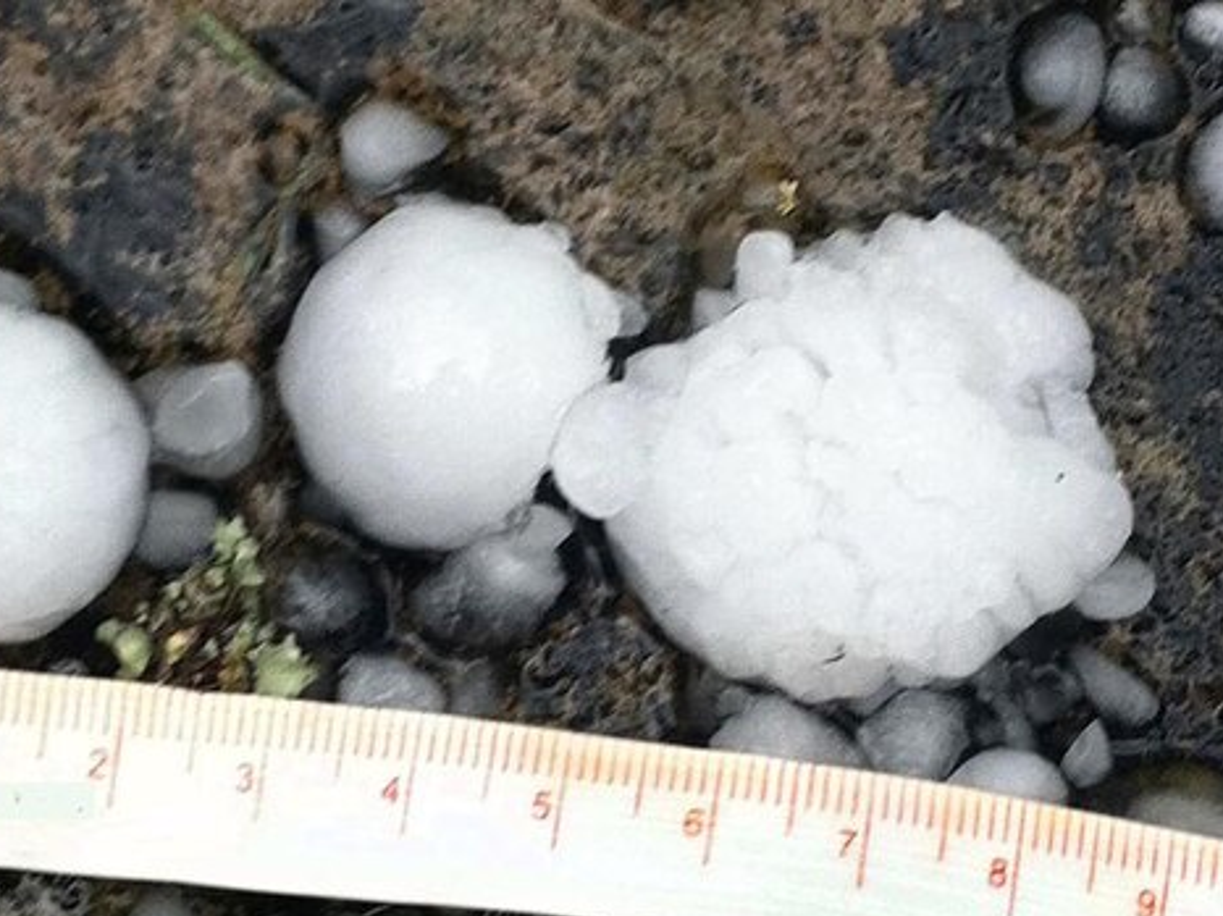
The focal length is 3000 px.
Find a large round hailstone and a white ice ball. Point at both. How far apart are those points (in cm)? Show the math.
Large round hailstone: pixel (859, 463), depth ≈ 19.9 cm
White ice ball: pixel (442, 368), depth ≈ 19.7 cm
Difference in the image plane ≈ 2.8 cm
Depth difference = 19.9 - 19.7 = 0.2 cm
Total distance = √(difference in the image plane² + depth difference²) = √(2.8² + 0.2²) = 2.8 cm
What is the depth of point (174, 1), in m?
0.207
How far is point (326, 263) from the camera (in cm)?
20.4
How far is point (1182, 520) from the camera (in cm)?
20.8
